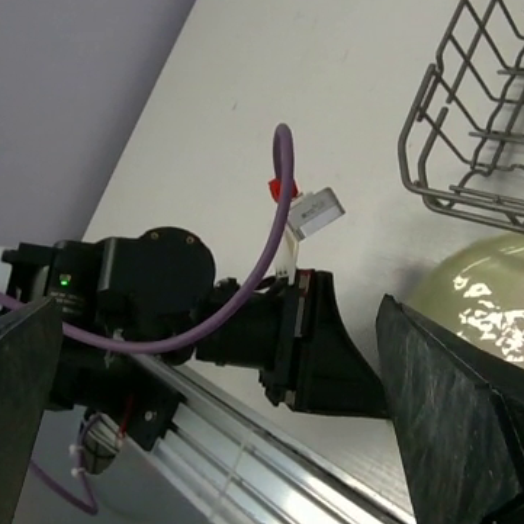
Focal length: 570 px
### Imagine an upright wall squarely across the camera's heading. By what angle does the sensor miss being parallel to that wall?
approx. 44 degrees

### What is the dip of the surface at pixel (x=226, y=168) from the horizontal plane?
approx. 0 degrees

